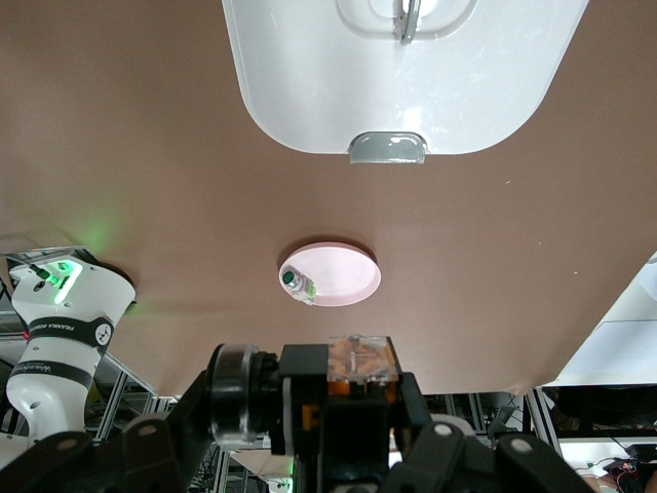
**Checking: how far is the point at (337, 354) from my camera right now?**
0.145 meters

**What is the distance between the switch @ (361, 362) and the point at (280, 445), measured point to point?**
0.040 meters

**Which one is closer up, the point at (5, 258) or the point at (213, 355)?**
The point at (213, 355)

**Out of the switch @ (361, 362) and the point at (457, 180), which is closer in?**
The switch @ (361, 362)

**What distance separates the point at (378, 334) from the camera?**
0.901 meters

**How much distance separates the camera from the point at (492, 300)?**
0.790 meters

**How far would I have to move to get from the point at (337, 354) to the point at (378, 334) in a straight line?**
0.778 meters

